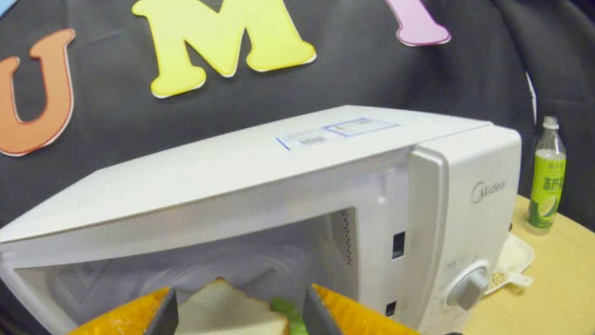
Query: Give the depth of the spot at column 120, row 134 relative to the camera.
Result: 0.455 m
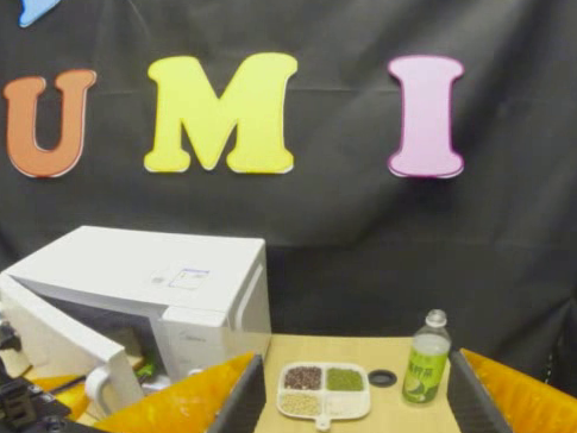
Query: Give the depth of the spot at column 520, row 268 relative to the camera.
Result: 0.773 m
